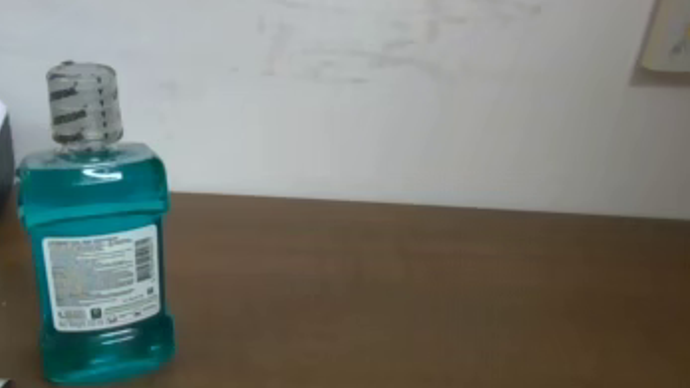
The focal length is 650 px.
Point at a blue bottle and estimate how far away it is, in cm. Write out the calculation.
Pixel: (94, 197)
Endpoints: (27, 227), (164, 215)
Size in the image = √((164 − 27)² + (227 − 215)²) = 138 px
Physical size ≈ 6.8 cm
Distance = focal length × physical size / size in the image = 650 × 6.8 / 138 = 32.0 cm
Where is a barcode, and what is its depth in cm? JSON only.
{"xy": [148, 241], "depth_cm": 34.5}
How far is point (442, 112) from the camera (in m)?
0.60
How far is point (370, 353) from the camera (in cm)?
41.8
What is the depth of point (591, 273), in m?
0.53
